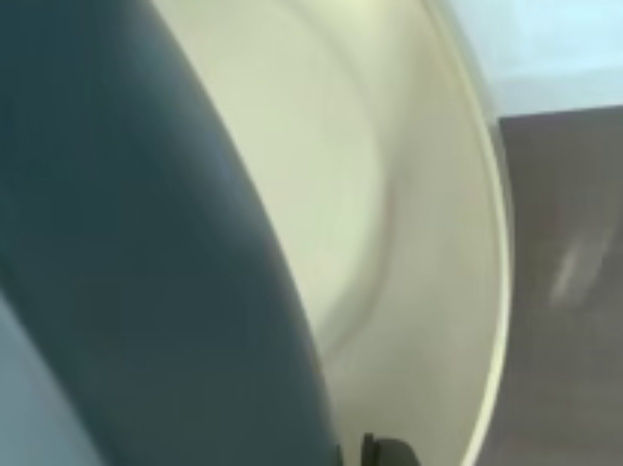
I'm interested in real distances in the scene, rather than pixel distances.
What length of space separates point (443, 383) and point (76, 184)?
18.3 cm

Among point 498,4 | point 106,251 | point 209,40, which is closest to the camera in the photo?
point 106,251

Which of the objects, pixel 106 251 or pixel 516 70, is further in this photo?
pixel 516 70

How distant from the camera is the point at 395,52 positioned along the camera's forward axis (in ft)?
0.734

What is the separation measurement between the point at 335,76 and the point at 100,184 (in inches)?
6.87

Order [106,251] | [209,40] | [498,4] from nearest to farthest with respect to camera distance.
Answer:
[106,251] < [498,4] < [209,40]

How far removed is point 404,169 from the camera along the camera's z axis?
0.762 ft

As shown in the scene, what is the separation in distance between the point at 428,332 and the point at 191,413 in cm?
17.5

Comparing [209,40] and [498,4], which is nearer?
[498,4]

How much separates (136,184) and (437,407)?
18.0 cm

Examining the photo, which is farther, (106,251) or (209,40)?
(209,40)

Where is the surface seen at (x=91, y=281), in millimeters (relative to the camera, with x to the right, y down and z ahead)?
(-14, 3, 62)

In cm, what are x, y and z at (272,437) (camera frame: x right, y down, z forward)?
(-0.3, 1.5, 7.3)

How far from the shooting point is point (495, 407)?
0.818 ft

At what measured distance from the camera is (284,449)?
0.074m

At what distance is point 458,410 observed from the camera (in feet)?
0.766

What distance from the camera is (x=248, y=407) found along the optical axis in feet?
0.234

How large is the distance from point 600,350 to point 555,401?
0.018m

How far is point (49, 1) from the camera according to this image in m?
0.066

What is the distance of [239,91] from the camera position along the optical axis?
248mm

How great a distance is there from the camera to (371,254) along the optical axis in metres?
0.243

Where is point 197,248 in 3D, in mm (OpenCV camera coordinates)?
(-8, 1, 71)
